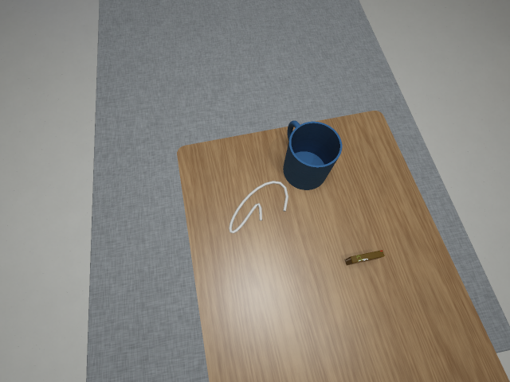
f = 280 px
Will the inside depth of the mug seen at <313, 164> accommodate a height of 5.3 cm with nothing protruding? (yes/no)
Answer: Yes
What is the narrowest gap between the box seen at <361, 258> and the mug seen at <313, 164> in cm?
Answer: 13.4 cm
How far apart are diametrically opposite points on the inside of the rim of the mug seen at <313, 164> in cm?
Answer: 7.7 cm
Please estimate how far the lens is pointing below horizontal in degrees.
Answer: 68°
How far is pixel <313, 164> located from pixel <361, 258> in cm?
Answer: 19.0 cm
